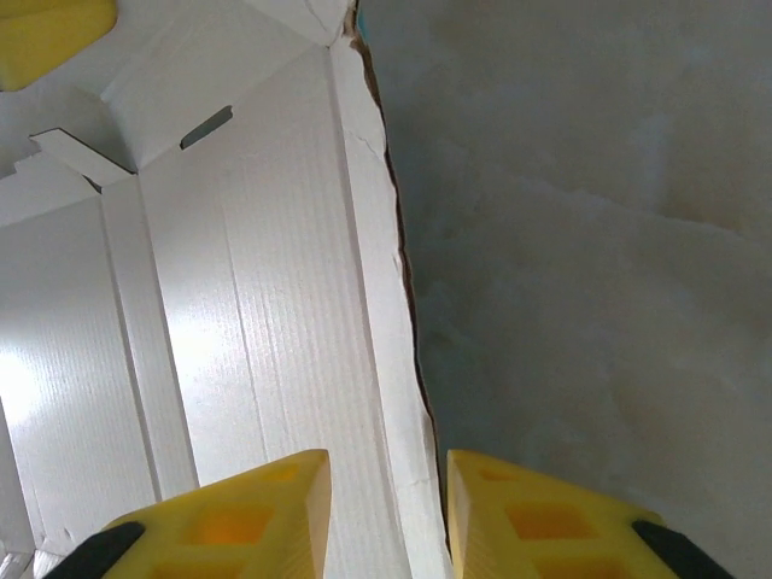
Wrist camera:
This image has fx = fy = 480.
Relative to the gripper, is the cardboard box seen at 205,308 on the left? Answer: Yes.
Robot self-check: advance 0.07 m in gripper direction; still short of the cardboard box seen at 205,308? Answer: No.
